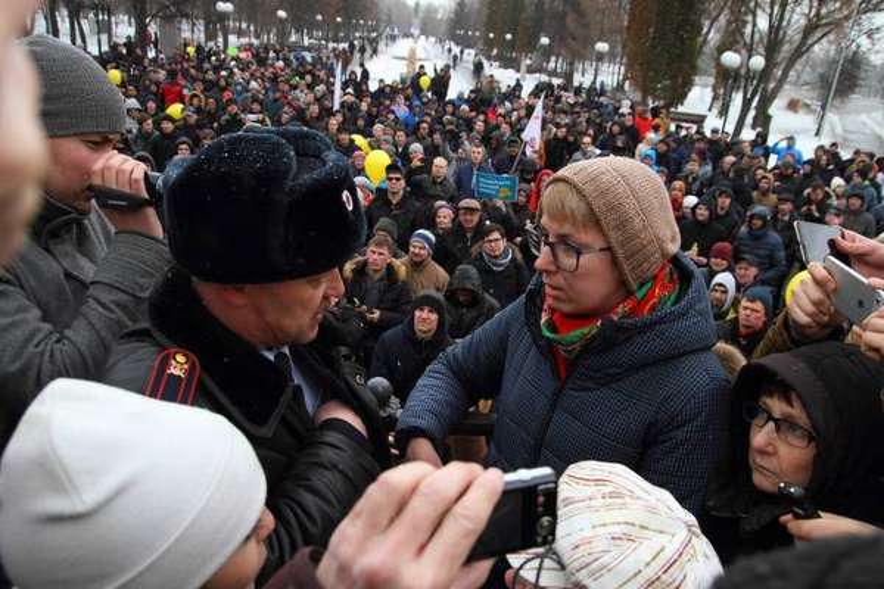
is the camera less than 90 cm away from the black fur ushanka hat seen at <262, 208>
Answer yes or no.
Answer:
No
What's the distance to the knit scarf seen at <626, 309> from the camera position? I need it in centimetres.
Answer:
Roughly 170 cm
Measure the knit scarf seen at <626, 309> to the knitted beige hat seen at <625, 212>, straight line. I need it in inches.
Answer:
Roughly 7 in
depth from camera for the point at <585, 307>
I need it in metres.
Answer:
Roughly 1.70 m
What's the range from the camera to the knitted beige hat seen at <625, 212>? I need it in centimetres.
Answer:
Roughly 164 cm
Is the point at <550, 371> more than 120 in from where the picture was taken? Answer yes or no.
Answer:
No
